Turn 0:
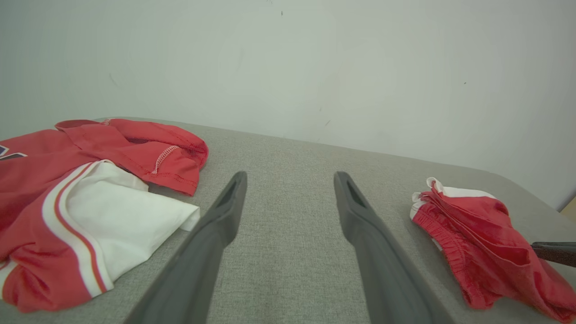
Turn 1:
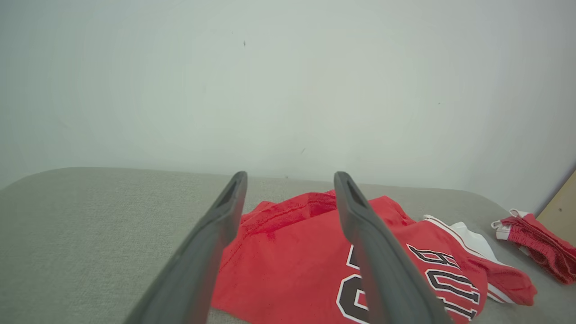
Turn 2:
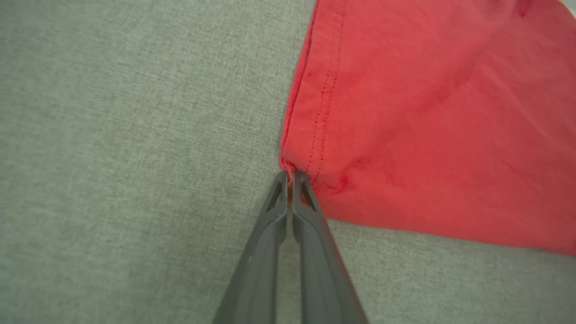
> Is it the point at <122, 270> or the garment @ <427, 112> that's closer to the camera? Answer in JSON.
{"value": "point at <122, 270>"}
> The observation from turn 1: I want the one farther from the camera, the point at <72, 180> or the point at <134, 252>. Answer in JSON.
{"value": "point at <72, 180>"}
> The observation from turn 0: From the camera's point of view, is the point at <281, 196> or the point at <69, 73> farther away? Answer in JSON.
{"value": "point at <69, 73>"}
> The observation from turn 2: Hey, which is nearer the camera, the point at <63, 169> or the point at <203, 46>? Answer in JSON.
{"value": "point at <63, 169>"}
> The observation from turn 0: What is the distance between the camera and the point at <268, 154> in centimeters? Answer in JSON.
{"value_cm": 37}
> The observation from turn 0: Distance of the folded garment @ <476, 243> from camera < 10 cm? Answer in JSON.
{"value": false}
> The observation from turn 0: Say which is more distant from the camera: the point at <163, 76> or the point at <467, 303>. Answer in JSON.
{"value": "point at <163, 76>"}
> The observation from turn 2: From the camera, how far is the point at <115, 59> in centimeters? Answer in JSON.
{"value_cm": 9}
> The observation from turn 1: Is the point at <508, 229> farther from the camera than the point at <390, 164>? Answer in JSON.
{"value": false}
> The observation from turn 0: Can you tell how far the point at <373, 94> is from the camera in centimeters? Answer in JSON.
{"value_cm": 61}
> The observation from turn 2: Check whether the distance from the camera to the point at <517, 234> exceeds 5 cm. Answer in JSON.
{"value": true}
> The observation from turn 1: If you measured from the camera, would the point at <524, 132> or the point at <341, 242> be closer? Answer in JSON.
{"value": "point at <341, 242>"}
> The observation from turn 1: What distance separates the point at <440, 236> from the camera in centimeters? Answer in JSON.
{"value_cm": 30}
